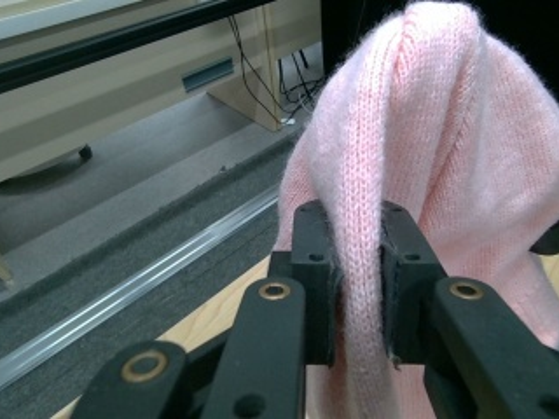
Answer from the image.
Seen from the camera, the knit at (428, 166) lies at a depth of 10.6cm.
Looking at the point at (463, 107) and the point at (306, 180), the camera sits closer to the point at (463, 107).
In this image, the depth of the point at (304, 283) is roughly 7.9cm.
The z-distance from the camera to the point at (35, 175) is 165.2cm.
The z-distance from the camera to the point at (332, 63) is 147.8cm.
